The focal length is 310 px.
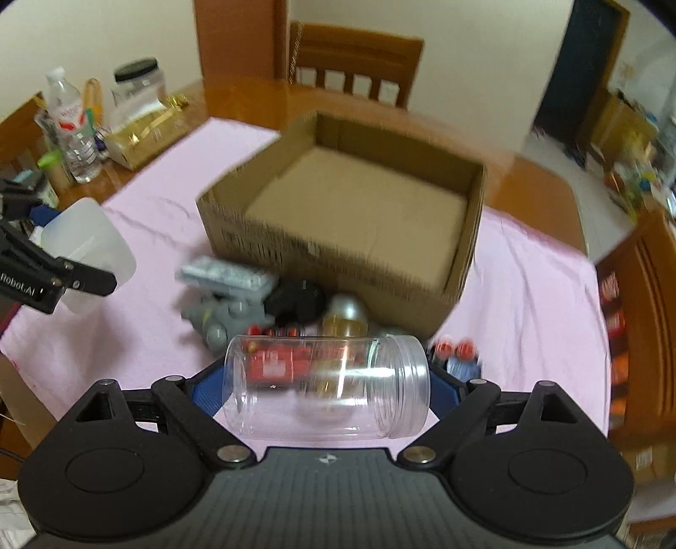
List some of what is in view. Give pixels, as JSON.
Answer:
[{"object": "clear cylindrical plastic jar", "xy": [327, 387]}]

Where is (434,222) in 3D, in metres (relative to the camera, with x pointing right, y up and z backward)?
(0.130, 0.083, -0.366)

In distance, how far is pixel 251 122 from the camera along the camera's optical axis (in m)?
0.510

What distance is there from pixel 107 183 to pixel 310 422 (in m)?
0.527

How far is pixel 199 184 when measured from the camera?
403 mm

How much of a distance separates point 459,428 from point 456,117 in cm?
224.0

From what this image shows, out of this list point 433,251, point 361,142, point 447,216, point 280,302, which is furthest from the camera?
point 361,142

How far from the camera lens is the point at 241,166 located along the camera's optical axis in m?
0.314

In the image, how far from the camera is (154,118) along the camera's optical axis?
0.418 m

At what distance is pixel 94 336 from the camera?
0.879 ft

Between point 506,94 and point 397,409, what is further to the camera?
point 506,94

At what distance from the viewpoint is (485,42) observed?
1253 mm

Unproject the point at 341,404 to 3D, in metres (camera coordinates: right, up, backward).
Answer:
(0.005, -0.043, -0.111)

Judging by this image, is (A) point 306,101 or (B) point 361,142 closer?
(B) point 361,142

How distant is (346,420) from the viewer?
111 millimetres

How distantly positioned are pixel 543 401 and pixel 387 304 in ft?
0.624

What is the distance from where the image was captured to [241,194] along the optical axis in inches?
13.14

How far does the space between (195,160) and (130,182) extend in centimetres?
11.4
